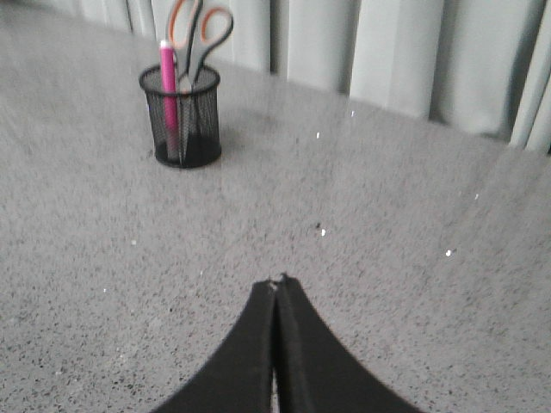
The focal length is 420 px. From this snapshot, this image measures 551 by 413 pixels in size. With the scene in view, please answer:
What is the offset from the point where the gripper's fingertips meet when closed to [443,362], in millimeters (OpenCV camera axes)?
(121, 90, 196)

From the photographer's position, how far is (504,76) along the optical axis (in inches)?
22.47

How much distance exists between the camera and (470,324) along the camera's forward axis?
0.342 metres

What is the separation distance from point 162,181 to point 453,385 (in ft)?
1.149

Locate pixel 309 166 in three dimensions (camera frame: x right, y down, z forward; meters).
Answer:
(0.038, -0.039, 0.522)

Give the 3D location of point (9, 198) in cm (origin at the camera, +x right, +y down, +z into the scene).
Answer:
(-28.5, 0.1, 44.9)

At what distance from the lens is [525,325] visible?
0.343 m

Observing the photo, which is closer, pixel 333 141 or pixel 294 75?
pixel 333 141

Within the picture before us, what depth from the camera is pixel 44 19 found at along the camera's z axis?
37.32 inches

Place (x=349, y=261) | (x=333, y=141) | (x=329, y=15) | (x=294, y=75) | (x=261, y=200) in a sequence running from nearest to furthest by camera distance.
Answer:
(x=349, y=261) < (x=261, y=200) < (x=333, y=141) < (x=329, y=15) < (x=294, y=75)

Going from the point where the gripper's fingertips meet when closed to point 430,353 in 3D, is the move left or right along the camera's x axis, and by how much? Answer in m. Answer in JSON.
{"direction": "right", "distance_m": 0.114}

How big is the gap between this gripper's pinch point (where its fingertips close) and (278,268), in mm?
268

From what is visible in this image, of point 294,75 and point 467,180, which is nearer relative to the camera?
point 467,180

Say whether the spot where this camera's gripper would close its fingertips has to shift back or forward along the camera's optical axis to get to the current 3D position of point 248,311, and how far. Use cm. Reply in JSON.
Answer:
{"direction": "back", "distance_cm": 2.4}

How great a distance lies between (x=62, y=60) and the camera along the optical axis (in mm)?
763

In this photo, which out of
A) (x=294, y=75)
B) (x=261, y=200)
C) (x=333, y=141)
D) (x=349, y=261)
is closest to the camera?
(x=349, y=261)

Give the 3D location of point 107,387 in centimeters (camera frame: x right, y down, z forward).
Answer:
(-11.7, 12.9, 29.0)

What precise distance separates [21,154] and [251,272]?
0.343m

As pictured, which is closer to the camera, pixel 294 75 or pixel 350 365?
pixel 350 365

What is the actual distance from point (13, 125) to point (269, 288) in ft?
1.969

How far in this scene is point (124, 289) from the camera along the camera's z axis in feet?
1.173

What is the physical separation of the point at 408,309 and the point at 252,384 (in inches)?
12.30

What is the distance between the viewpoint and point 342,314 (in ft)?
1.131

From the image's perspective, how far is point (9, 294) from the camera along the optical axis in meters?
0.349

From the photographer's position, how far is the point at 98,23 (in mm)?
937

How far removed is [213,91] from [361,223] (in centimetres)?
22.1

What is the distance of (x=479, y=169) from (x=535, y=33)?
0.181 m
